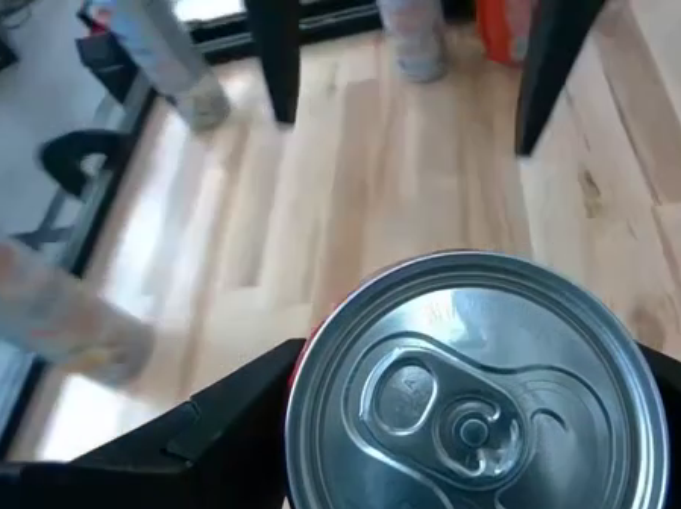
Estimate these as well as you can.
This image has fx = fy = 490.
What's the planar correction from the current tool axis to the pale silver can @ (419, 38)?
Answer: left by 0.2 inches, up by 4.3 inches
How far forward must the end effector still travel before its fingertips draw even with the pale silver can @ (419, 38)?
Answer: 16.1 inches
